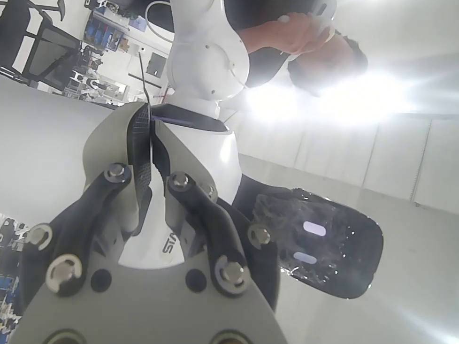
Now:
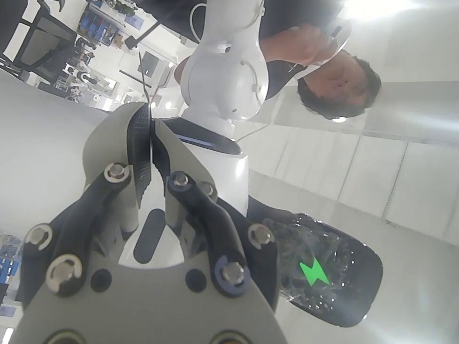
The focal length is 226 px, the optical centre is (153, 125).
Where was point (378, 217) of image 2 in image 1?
[407, 200]
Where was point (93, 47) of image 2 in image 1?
[100, 53]
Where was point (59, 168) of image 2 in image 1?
[51, 153]
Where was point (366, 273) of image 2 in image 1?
[366, 242]
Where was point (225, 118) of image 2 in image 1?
[208, 99]
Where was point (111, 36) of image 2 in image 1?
[117, 41]
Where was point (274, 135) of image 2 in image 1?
[289, 125]
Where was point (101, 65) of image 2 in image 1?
[109, 71]
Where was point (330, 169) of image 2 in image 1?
[352, 154]
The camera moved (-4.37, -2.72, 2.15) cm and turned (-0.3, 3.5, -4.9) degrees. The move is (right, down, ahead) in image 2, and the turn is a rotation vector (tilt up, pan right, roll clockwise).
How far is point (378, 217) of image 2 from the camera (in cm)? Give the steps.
Same point in image 1: (407, 200)
Lens distortion: too large to triangulate
Depth ≈ 391.8 cm
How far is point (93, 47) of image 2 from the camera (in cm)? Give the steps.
Same point in image 1: (100, 53)
Lens distortion: small
Corrected for the turn = (100, 53) rotated by (0.3, -3.5, 4.9) degrees = (92, 46)
Disparity in x = 92 - 93 = -1 px, too small to triangulate
Depth ≈ 481.8 cm
